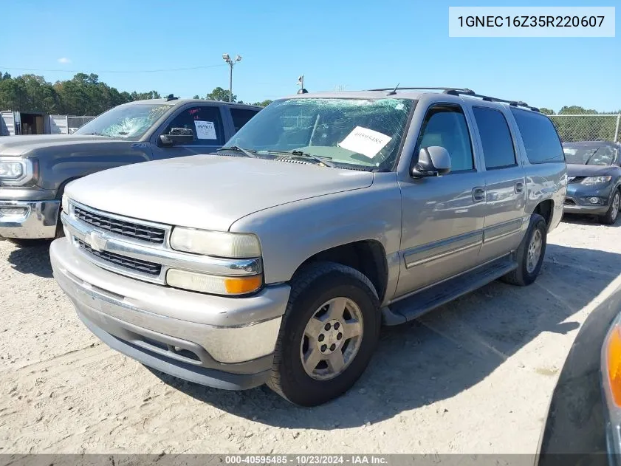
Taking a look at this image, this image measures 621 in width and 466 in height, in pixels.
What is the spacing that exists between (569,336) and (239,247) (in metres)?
3.10

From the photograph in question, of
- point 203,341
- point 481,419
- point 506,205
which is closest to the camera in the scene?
point 203,341

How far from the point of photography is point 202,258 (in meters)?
2.29

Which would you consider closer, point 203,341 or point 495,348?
point 203,341

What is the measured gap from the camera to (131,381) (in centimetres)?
301

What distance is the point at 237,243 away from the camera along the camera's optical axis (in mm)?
2253

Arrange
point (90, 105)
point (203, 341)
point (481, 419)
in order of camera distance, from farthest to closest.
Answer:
point (90, 105) → point (481, 419) → point (203, 341)

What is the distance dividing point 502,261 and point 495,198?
0.97 meters

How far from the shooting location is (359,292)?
2.83 meters

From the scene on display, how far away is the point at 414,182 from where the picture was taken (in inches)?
128

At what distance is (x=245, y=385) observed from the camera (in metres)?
2.42

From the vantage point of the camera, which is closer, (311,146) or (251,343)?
(251,343)

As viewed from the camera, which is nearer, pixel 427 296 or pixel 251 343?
pixel 251 343

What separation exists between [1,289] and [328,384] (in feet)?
11.5

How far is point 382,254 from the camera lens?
3.07 metres

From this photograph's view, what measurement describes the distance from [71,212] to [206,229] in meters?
1.31

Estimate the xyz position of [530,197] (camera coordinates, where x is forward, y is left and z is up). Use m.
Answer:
(4.82, -2.26, 0.36)

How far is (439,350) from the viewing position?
3.62 m

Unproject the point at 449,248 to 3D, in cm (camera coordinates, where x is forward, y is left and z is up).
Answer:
(364, -108, -12)

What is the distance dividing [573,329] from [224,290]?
3.17m

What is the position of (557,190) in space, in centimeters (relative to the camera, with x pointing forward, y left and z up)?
(551, -290, 49)

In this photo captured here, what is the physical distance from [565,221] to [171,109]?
26.8ft

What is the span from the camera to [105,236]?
2617 mm
